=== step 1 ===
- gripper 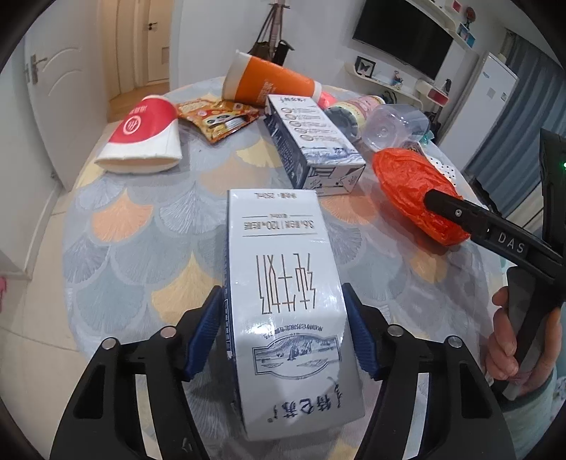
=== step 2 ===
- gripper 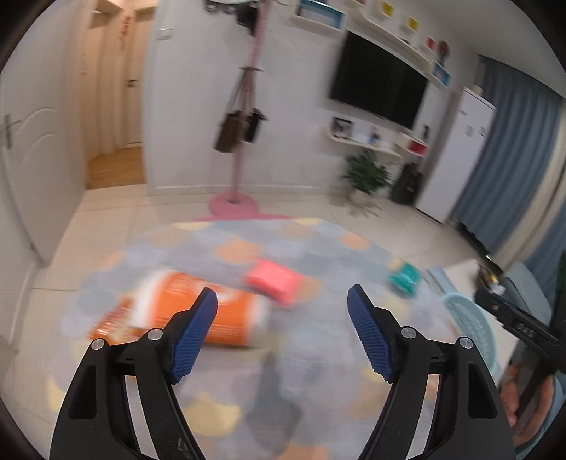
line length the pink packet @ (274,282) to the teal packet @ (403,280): 7.4 in.
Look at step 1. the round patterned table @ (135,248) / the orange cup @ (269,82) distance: 8.3 in.
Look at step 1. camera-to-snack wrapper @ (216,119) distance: 8.2 in.
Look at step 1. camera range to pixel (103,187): 5.8 in.
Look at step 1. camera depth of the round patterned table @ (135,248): 5.0 in.
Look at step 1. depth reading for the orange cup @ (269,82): 7.7 in.
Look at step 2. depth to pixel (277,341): 8.2 in.
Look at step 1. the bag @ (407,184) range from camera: 5.8 in.
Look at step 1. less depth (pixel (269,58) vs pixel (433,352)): Pixel (433,352).
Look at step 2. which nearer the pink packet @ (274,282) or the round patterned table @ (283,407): The round patterned table.
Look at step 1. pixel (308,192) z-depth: 5.0 in.
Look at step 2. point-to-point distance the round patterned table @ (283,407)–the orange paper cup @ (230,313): 4.1 in.
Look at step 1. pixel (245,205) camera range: 4.5 in.
